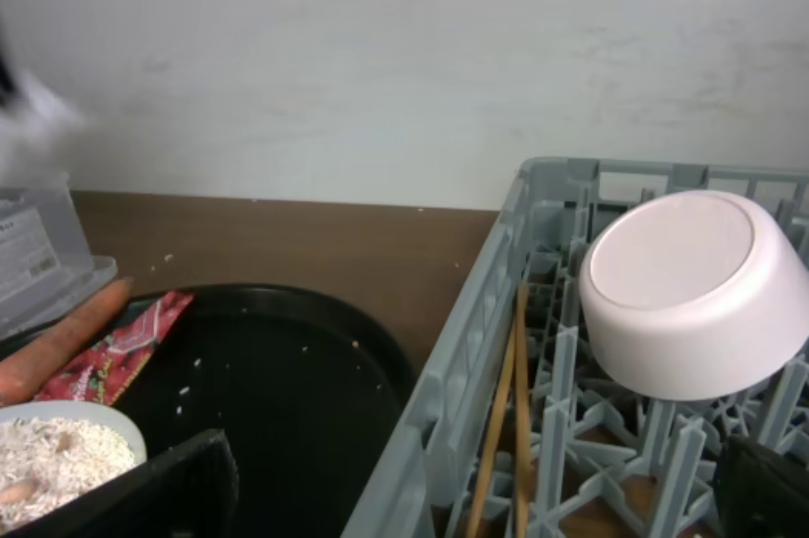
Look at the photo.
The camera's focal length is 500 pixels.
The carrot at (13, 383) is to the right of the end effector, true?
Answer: Nope.
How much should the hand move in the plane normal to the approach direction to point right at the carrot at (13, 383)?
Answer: Move the gripper 12.0 inches to the left and 5.2 inches down.
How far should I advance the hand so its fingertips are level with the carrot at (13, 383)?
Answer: Something like 7.7 inches.
